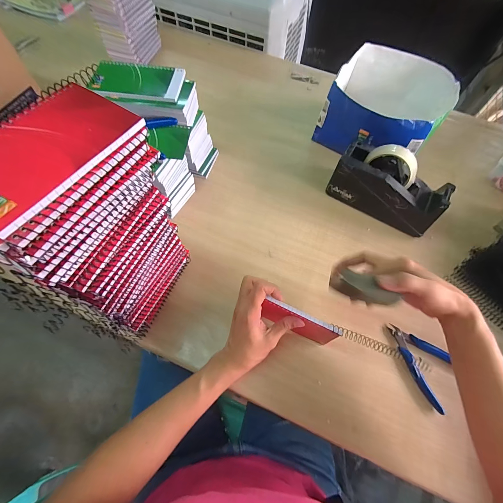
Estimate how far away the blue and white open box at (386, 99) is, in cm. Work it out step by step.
Endpoints: (331, 84), (437, 127)
Real size: about 25.1 cm
Size in the image = sqrt((437 - 331)^2 + (127 - 84)^2) = 114 px
Focal length: about 260 px
Depth = focal length * real size / size in the image = 260 * 25.1 / 114 = 57.2 cm
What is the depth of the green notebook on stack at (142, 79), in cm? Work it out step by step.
Endpoints: (92, 78), (182, 86)
Real size: about 15.4 cm
Size in the image = sqrt((182 - 92)^2 + (86 - 78)^2) = 90 px
Depth = focal length * real size / size in the image = 260 * 15.4 / 90 = 44.5 cm
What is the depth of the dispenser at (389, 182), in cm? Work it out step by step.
Endpoints: (338, 161), (443, 213)
Real size: about 22.5 cm
Size in the image = sqrt((443 - 338)^2 + (213 - 161)^2) = 117 px
Depth = focal length * real size / size in the image = 260 * 22.5 / 117 = 50.0 cm
